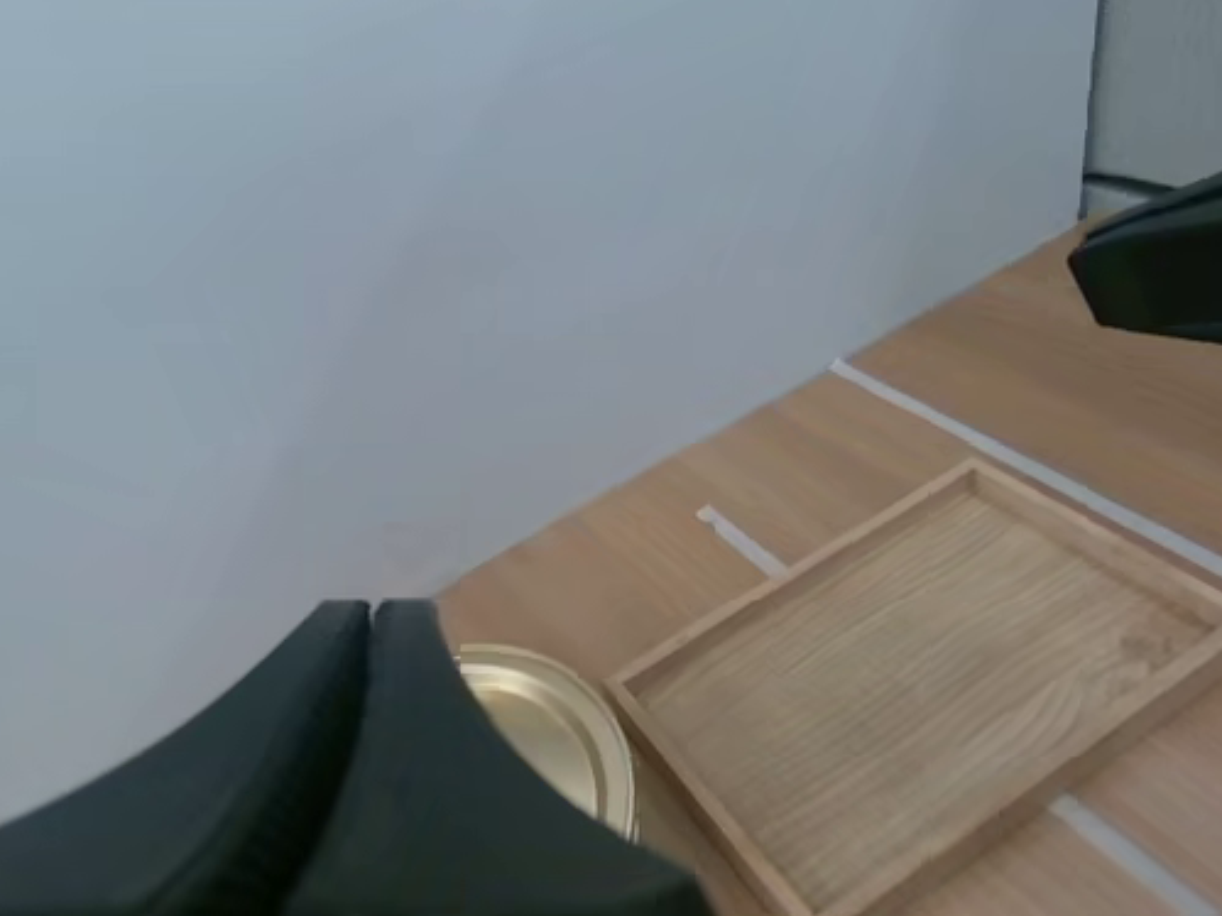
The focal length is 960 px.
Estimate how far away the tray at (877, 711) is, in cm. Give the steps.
Physical span ≈ 15.7 cm
Edges: (837, 541), (1034, 809)
Span in the image = √((1034 − 837)² + (809 − 541)²) = 333 px
Depth = focal length × physical span / span in the image = 960 × 15.7 / 333 = 45.3 cm
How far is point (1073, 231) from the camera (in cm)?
72.5
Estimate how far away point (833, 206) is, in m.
0.636
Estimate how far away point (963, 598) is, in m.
0.484
